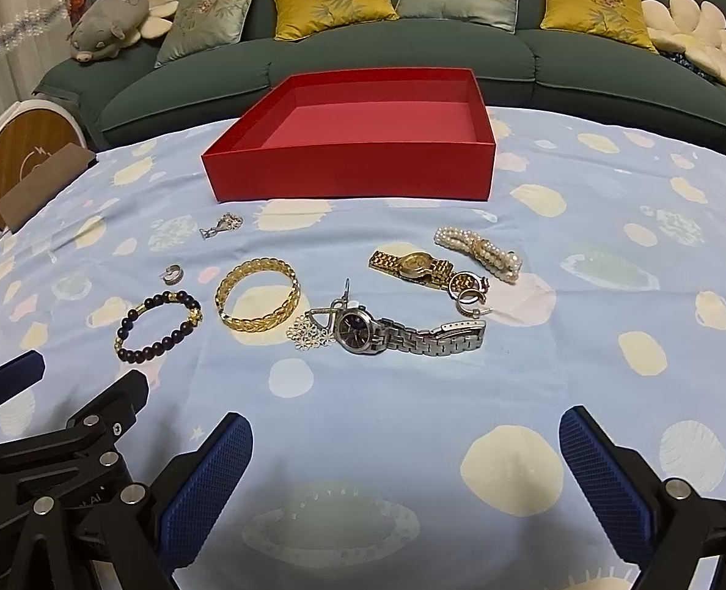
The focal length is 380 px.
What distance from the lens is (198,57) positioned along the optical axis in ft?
3.348

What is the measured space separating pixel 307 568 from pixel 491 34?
1166 millimetres

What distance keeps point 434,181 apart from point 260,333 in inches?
6.60

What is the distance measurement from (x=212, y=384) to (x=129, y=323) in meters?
0.097

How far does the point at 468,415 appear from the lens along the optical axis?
166mm

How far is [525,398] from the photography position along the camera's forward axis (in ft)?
0.546

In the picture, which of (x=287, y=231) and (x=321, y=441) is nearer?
(x=321, y=441)

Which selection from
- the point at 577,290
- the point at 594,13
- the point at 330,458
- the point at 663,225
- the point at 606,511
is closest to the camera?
the point at 606,511

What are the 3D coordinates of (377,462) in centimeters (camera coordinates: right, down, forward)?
(0.5, 7.4, 15.6)

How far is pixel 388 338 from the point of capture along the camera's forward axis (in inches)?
7.80

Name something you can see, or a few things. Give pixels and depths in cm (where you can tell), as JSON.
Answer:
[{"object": "silver watch", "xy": [402, 333], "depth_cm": 19.8}, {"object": "pearl bracelet", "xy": [479, 249]}, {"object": "gold bangle", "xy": [260, 295]}, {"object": "empty red box", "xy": [354, 154], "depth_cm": 26.7}, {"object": "gold watch", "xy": [412, 266], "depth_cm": 22.9}, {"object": "dark bead bracelet", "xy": [158, 326]}]

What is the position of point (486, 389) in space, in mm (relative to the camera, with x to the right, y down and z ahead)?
(60, 47, 173)

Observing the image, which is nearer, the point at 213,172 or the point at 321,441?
the point at 321,441

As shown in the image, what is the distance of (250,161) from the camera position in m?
0.283

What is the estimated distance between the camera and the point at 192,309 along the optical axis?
0.235 meters

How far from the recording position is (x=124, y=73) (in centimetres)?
105.5

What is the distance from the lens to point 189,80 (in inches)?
36.62

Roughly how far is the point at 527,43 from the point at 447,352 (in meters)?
1.033
